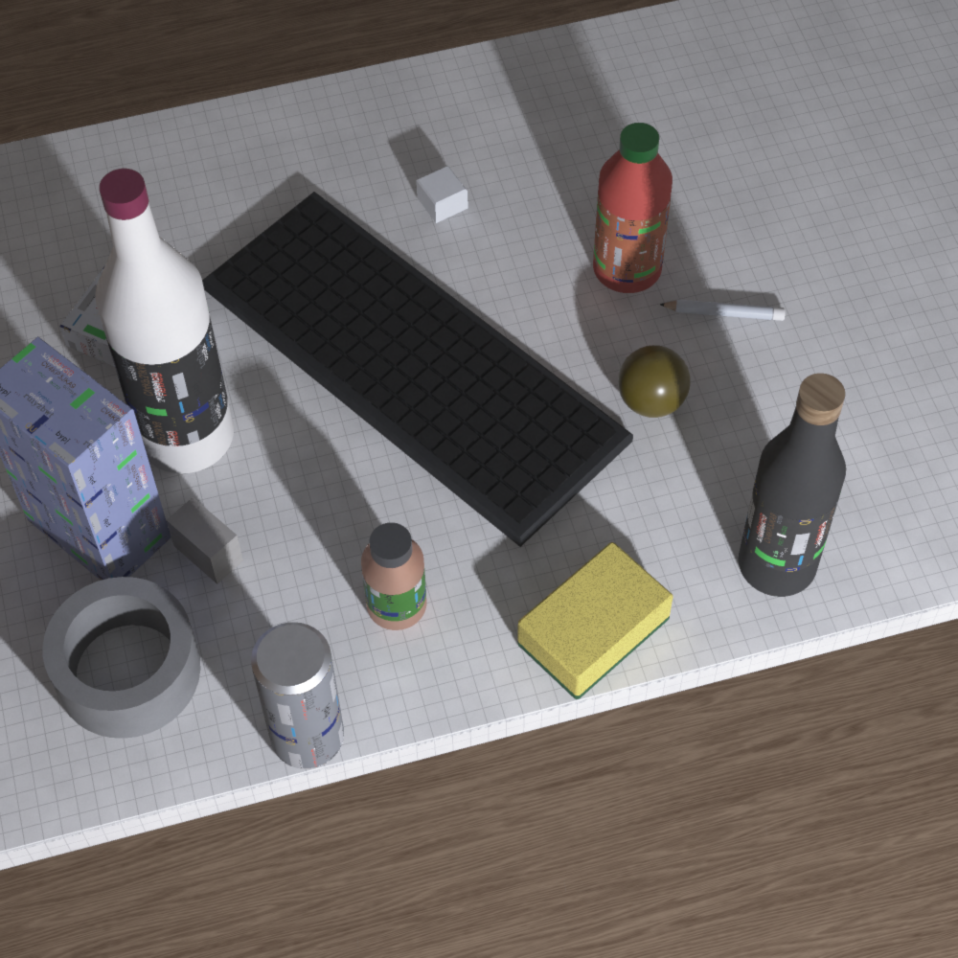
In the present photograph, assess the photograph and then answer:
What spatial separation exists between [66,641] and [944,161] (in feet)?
2.77

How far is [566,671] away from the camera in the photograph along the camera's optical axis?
136.7 cm

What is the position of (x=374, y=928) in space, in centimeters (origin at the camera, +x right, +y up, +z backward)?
(-12.1, -51.7, -220.2)

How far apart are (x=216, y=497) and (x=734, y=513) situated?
0.40m

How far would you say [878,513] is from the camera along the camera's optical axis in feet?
4.82

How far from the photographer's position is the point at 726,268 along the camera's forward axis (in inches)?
62.72

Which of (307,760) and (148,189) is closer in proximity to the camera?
(307,760)

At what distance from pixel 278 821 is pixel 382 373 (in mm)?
909

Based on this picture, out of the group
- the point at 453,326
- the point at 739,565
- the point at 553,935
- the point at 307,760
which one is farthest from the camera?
the point at 553,935

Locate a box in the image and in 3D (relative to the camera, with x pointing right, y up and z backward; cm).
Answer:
(79, 463), at (-27.0, 1.1, -129.5)

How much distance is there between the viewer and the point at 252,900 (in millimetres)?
2220

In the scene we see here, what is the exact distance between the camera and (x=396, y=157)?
1.66 meters

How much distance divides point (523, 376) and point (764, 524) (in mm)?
255

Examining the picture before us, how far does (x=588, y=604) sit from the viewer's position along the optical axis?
1390 millimetres

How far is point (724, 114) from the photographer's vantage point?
5.513ft

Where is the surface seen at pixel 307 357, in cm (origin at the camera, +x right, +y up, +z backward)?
(-13.7, 9.7, -153.3)

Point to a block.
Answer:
(205, 540)

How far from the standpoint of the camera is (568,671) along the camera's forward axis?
136.5 cm

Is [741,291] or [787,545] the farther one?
[741,291]
